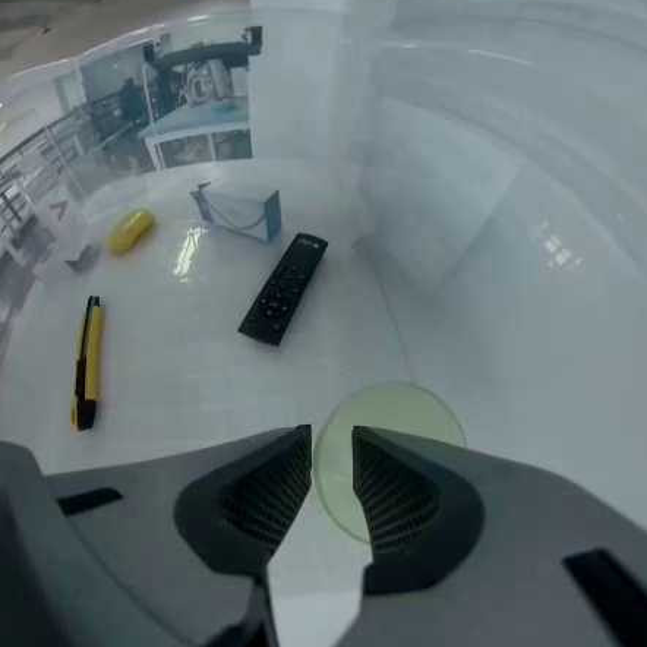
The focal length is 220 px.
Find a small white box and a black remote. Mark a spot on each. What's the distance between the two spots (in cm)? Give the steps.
Small white box: at (240, 208), depth ≈ 24.5 cm
Black remote: at (283, 287), depth ≈ 22.9 cm
Difference in the image plane ≈ 12.2 cm
Depth difference = 24.5 − 22.9 = 1.6 cm
Straight-line distance = √(difference in the image plane² + depth difference²) = √(12.2² + 1.6²) = 12.3 cm
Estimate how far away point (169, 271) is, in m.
0.24
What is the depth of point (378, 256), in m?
0.29
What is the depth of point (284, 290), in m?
0.23
